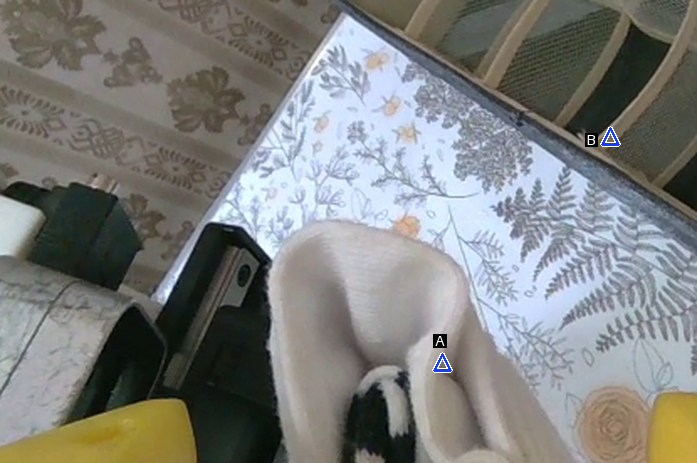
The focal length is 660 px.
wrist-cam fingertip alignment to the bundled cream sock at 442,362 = right: 0.003 metres, then up: 0.005 metres
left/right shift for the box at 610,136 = right: 0.077 metres
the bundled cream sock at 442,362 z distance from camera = 0.098 metres
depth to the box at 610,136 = 0.256 metres
